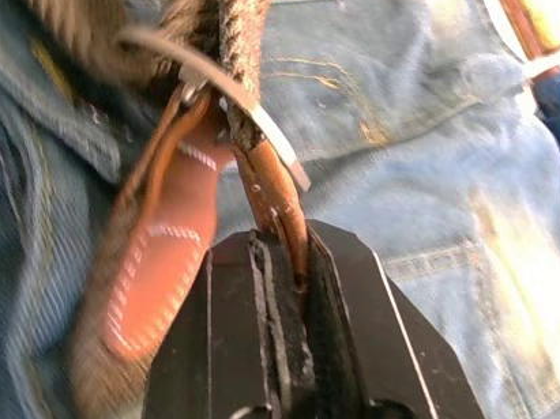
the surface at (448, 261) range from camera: 27 cm
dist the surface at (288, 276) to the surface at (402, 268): 17 cm
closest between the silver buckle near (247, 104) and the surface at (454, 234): the silver buckle near (247, 104)
